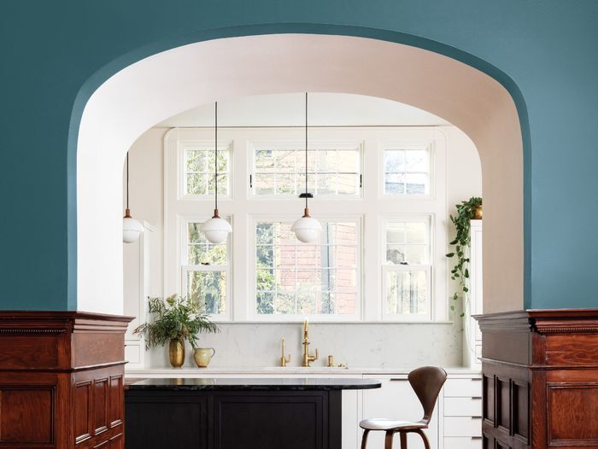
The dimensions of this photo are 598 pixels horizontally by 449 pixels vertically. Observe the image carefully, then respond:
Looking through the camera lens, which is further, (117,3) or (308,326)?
(308,326)

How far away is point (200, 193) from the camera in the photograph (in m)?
8.42

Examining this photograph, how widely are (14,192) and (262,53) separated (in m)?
1.34

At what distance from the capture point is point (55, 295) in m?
3.55

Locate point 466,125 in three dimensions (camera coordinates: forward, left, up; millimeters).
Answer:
(4570, -916, 546)

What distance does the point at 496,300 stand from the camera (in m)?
4.14

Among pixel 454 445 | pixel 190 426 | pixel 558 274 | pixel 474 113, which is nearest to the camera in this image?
pixel 558 274

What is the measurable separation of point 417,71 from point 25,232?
2001 mm

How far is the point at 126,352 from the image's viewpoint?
26.1 ft

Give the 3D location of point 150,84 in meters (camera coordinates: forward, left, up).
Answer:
(4.18, 0.74, 0.70)

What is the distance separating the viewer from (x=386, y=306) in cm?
822

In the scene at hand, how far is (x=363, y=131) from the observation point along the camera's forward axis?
8.31 metres

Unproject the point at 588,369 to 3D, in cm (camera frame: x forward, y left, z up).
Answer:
(348, -121, -61)

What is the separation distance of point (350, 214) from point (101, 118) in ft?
14.9

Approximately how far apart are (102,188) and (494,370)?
214cm

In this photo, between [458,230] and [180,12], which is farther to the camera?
[458,230]

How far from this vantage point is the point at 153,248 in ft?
27.1

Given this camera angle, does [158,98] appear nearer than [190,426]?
Yes

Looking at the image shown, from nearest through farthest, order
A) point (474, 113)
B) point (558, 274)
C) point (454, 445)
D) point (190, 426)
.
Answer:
point (558, 274), point (474, 113), point (190, 426), point (454, 445)

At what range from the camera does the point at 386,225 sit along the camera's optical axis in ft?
27.4

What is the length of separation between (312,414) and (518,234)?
2.41 m

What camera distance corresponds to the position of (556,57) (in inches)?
145

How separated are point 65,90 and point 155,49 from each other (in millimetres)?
436
